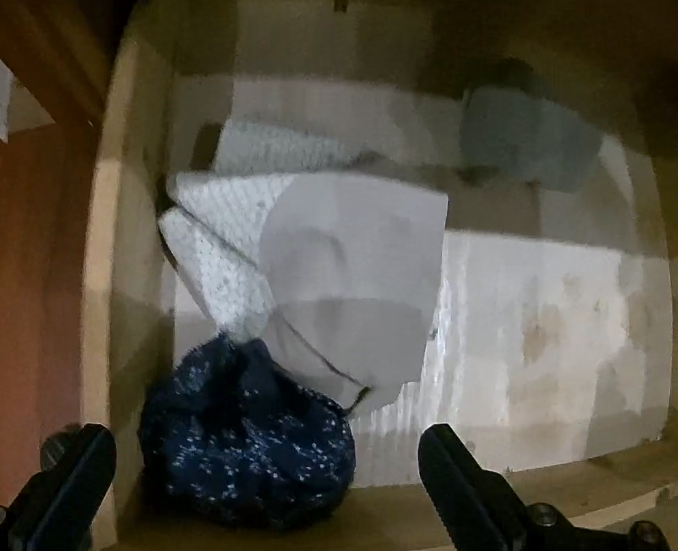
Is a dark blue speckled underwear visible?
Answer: yes
